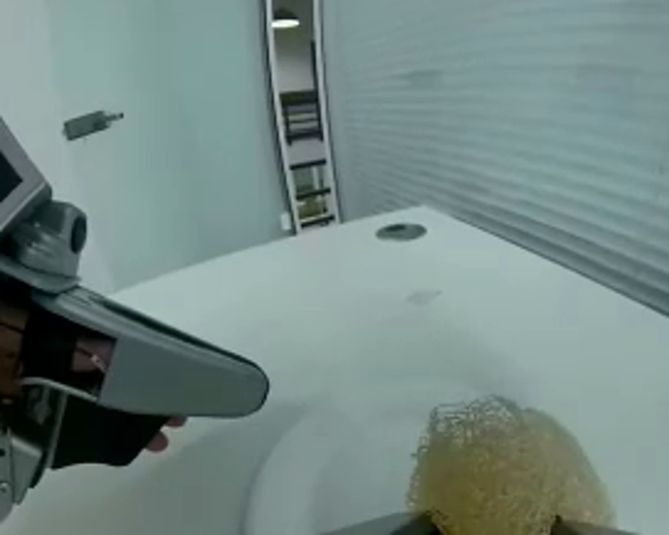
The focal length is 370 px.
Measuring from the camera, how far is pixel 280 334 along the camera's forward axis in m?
0.331

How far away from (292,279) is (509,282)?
0.230 m

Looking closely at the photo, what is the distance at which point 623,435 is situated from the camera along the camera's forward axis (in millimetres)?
151

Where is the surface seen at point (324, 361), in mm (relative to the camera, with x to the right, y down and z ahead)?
(-9, 69, 284)

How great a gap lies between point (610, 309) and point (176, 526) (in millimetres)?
352

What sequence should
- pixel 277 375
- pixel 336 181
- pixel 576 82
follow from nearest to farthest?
pixel 277 375 < pixel 576 82 < pixel 336 181

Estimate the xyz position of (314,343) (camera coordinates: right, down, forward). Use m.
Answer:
(-0.017, 0.060, 0.308)

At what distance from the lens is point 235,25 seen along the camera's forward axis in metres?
1.663

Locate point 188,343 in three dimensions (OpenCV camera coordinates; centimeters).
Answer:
(-6.4, 3.1, 16.9)

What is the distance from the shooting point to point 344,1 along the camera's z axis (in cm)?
84.3

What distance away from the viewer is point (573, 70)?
338mm

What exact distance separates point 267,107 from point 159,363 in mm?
1917

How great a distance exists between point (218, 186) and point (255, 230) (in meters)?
0.303

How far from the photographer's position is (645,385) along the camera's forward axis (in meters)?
0.175

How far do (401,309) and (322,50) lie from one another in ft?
2.989

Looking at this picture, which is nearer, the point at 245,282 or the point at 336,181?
the point at 245,282

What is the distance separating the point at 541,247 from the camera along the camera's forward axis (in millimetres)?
453

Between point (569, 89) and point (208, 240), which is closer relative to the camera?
point (569, 89)

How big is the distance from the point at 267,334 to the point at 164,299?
17.8cm

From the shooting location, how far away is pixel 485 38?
45.9 cm

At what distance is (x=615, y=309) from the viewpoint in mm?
255

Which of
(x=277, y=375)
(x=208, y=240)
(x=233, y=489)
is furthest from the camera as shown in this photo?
(x=208, y=240)
